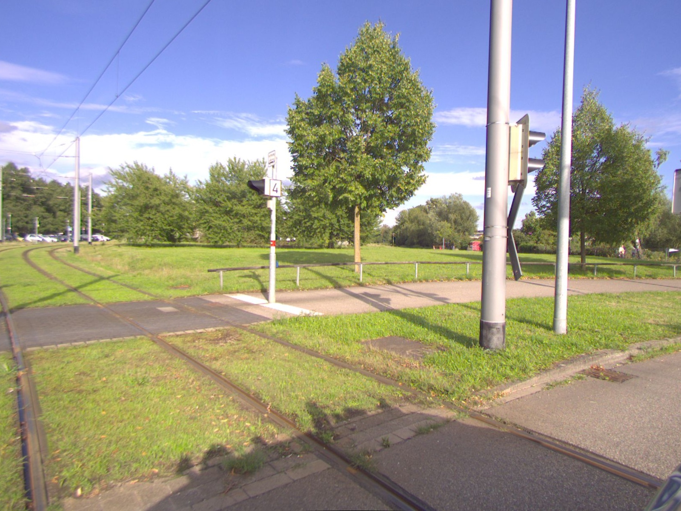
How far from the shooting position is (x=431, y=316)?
8.25m

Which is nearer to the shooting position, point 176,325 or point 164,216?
point 176,325

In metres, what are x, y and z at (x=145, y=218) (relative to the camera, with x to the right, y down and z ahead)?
(-19.29, -3.52, 42.75)

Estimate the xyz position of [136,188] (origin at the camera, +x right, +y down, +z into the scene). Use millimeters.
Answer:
(-19894, -6354, 42054)

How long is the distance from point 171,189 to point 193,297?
35714mm

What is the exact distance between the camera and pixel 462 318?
8036 millimetres

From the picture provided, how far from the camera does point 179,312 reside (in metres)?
8.86

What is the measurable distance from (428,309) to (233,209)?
37.9 meters

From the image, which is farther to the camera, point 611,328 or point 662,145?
point 662,145

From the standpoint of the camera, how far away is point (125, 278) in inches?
614

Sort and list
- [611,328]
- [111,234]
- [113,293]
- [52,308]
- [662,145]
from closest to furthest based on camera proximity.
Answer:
1. [611,328]
2. [52,308]
3. [113,293]
4. [662,145]
5. [111,234]

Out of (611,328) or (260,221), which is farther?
(260,221)

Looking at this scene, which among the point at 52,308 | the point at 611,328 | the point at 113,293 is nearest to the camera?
the point at 611,328

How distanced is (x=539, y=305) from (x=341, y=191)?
28.7ft

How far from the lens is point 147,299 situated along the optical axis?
419 inches

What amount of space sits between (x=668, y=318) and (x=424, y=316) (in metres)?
4.85

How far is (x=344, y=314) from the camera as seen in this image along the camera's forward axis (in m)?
7.96

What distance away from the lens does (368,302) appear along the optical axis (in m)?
9.96

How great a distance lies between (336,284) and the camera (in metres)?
13.7

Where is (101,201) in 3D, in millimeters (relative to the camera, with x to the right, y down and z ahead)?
(-24263, -5299, 43954)

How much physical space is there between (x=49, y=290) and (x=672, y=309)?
15.8 meters

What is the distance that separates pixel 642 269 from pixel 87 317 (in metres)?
24.5

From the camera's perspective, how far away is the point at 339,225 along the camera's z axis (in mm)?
41208
